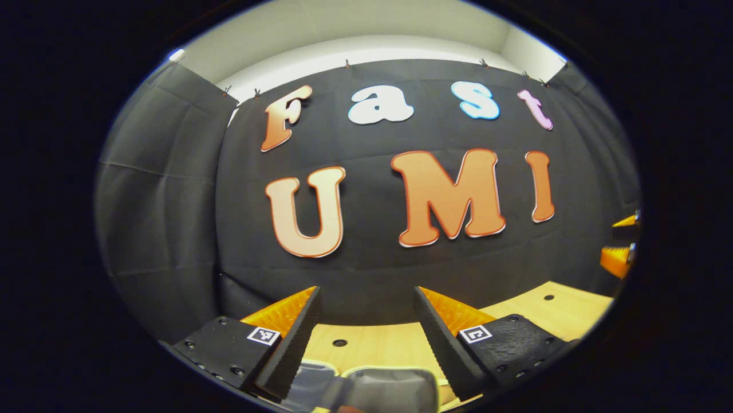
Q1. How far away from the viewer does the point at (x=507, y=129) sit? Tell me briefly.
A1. Its depth is about 49.4 cm.

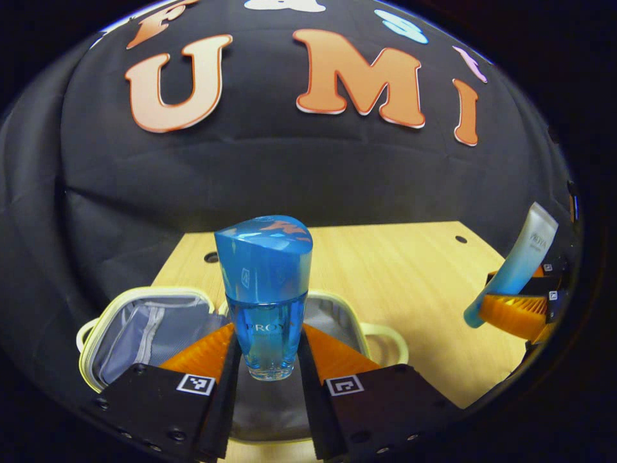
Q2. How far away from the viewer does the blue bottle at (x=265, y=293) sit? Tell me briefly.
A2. Its depth is about 8.1 cm.

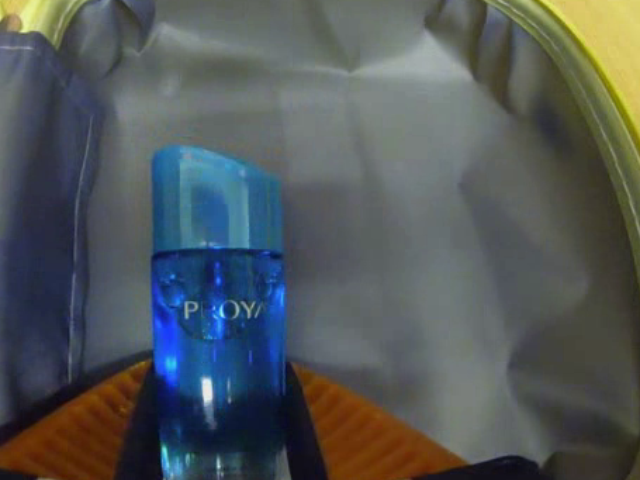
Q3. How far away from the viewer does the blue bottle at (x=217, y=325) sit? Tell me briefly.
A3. Its depth is about 12.1 cm.

